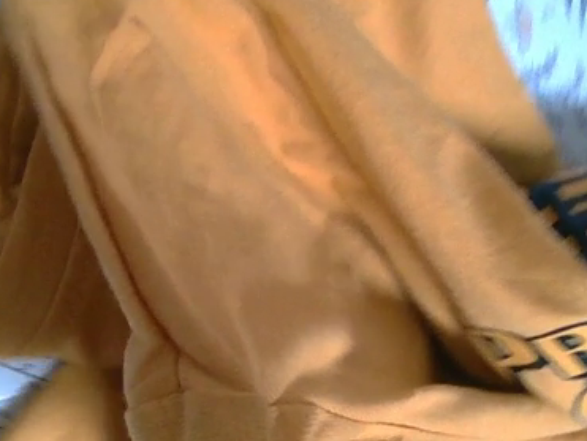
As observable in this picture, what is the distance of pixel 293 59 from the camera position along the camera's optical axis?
0.190 metres

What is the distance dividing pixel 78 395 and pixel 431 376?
0.370 ft

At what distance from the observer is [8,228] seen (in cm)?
13.6

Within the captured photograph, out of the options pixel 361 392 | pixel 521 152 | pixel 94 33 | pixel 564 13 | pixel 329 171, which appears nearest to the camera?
pixel 94 33

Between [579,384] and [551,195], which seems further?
[551,195]

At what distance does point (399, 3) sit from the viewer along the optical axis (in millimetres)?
224

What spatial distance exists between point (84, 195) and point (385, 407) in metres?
0.105

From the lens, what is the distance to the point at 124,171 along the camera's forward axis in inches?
5.11

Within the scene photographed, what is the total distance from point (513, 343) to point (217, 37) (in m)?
0.122

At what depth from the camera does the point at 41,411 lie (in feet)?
0.466

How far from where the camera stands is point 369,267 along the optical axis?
0.197 metres

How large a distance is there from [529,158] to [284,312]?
0.152 m

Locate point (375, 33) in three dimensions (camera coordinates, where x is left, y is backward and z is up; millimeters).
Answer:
(-28, -219, 63)

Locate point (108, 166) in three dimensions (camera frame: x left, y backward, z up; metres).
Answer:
(0.039, -0.127, 0.011)

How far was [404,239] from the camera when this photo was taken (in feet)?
0.641

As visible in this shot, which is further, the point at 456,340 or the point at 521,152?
the point at 521,152

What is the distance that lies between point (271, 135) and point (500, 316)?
0.085 metres

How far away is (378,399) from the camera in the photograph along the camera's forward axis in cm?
17.7

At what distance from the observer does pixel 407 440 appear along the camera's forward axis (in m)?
0.187

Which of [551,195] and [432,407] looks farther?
[551,195]

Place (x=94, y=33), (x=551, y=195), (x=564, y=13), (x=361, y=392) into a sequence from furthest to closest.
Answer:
(x=564, y=13)
(x=551, y=195)
(x=361, y=392)
(x=94, y=33)

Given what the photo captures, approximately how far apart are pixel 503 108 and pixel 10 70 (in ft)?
0.613

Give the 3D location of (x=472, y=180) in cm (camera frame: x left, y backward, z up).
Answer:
(-5.5, -19.8, 1.2)
